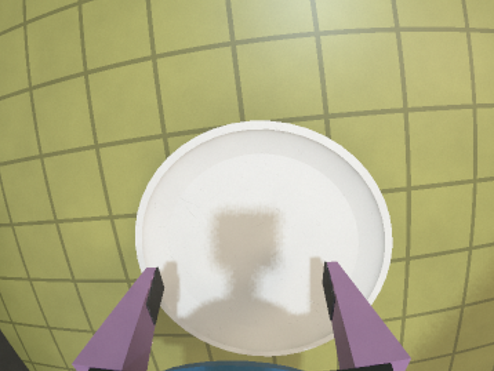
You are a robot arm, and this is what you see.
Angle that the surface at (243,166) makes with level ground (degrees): 0
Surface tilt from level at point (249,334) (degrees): 23
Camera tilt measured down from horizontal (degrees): 75
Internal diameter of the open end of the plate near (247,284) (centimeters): 13
